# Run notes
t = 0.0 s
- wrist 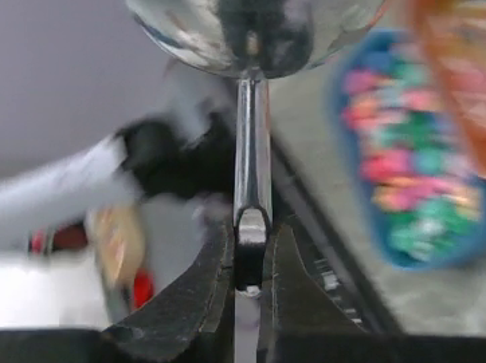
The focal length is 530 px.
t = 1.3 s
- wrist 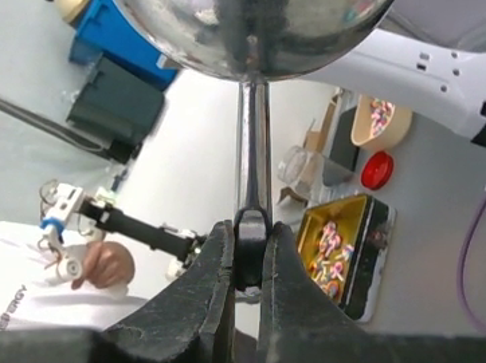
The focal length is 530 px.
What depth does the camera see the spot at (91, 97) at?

231.0cm

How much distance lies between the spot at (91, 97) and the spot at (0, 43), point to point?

53.8cm

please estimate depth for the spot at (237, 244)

12.5cm

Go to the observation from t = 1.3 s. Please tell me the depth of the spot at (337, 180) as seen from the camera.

91.0cm

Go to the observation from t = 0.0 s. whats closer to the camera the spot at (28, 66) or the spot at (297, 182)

the spot at (297, 182)

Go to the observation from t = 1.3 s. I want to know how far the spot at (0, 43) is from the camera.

243.9cm

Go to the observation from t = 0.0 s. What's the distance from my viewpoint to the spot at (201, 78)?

78.3cm

